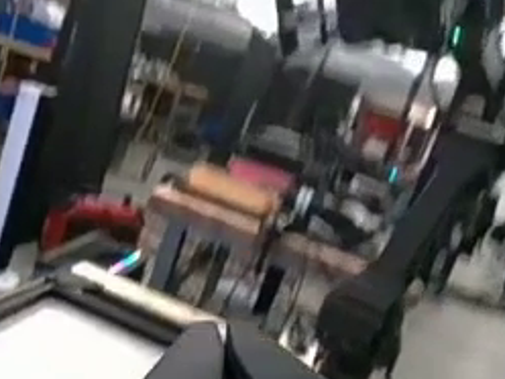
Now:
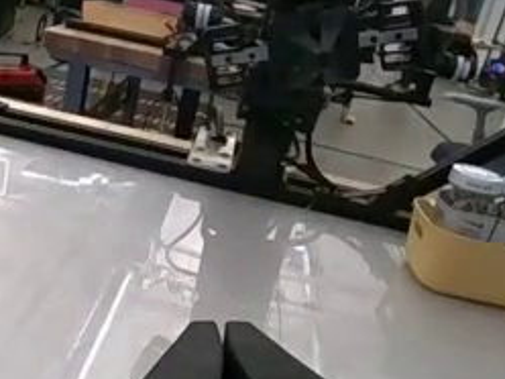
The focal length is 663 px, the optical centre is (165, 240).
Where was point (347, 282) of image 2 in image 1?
out of view
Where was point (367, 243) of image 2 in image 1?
out of view
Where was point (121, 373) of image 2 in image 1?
out of view
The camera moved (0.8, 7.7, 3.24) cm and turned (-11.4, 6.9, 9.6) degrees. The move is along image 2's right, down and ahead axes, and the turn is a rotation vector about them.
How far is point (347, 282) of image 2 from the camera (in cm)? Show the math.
In image 1: out of view, so can't triangulate
Estimated depth ≈ 57.9 cm
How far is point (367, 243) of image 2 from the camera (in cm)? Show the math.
In image 1: out of view, so can't triangulate
Estimated depth ≈ 67.7 cm
